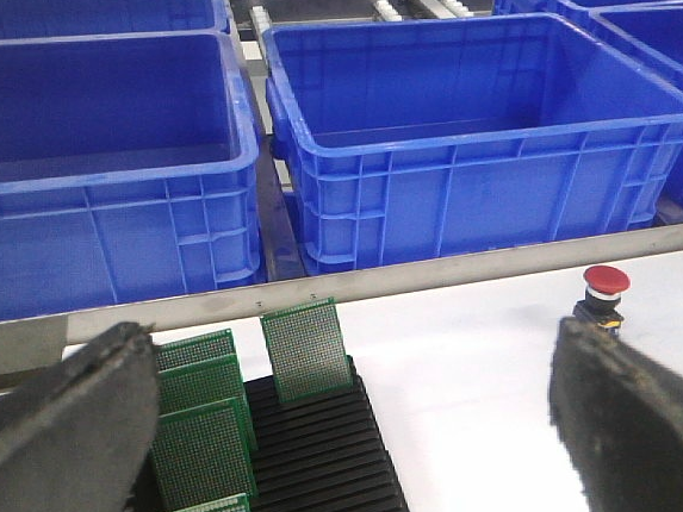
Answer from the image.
- In this picture, how far from the camera is the surface at (210, 409)?
A: 15.1 inches
B: 8.9 inches
C: 25.5 inches
- A: 15.1 inches
- In this picture, how far from the camera is the surface at (595, 93)?
A: 13.6 inches
B: 6.3 inches
C: 63.8 inches
D: 29.5 inches
- D: 29.5 inches
- In this picture, how far from the camera is the surface at (160, 60)?
A: 53.2 inches
B: 28.7 inches
- B: 28.7 inches
- In this picture, how far from the camera is the surface at (652, 301)?
A: 138.7 inches
B: 43.1 inches
C: 24.1 inches
D: 77.4 inches
- C: 24.1 inches
- In this picture, how far from the camera is the surface at (368, 362)?
A: 35.4 inches
B: 58.0 inches
C: 21.6 inches
- C: 21.6 inches
